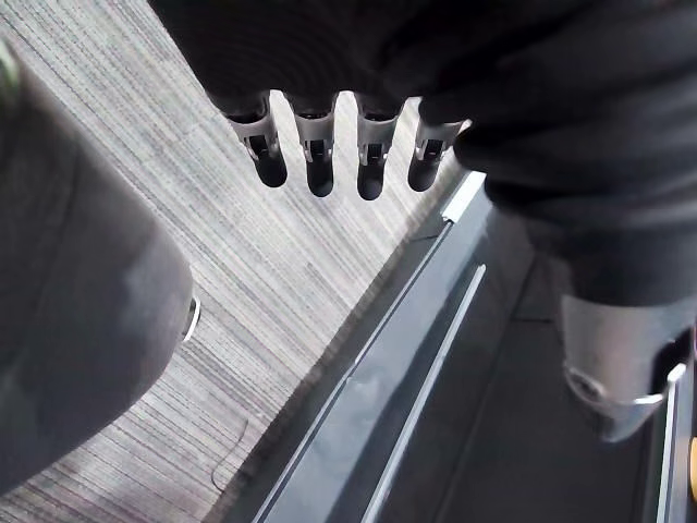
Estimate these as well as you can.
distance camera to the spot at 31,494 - 39.9cm
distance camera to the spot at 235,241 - 59.2cm
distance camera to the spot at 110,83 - 49.6cm
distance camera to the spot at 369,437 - 55.6cm
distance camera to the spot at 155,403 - 49.4cm
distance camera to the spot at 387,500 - 54.6cm
